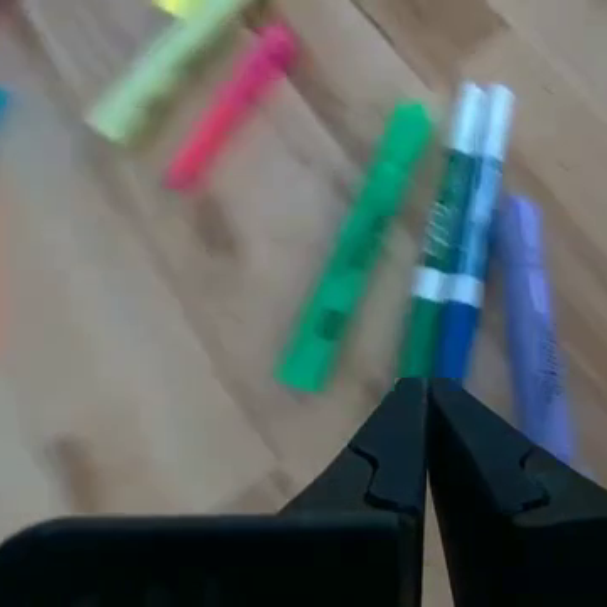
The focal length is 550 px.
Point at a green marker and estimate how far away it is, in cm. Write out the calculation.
Pixel: (309, 356)
Edges: (295, 389), (418, 104)
Size in pixels = √((418 − 295)² + (389 − 104)²) = 310 px
True size ≈ 11.9 cm
Distance from the camera = focal length × true size / size in pixels = 550 × 11.9 / 310 = 21.1 cm
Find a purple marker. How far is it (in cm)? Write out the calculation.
Pixel: (542, 410)
Edges: (507, 334), (554, 327)
Size in pixels = √((554 − 507)² + (334 − 327)²) = 48 px
True size ≈ 1.6 cm
Distance from the camera = focal length × true size / size in pixels = 550 × 1.6 / 48 = 18.3 cm
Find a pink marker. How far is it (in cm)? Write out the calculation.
Pixel: (268, 61)
Edges: (176, 188), (289, 30)
Size in pixels = √((289 − 176)² + (188 − 30)²) = 194 px
True size ≈ 8.6 cm
Distance from the camera = focal length × true size / size in pixels = 550 × 8.6 / 194 = 24.4 cm
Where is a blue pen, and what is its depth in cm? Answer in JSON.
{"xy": [466, 280], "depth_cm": 19.8}
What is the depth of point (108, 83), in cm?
26.2
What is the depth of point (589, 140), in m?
0.210
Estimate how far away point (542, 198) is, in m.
0.209
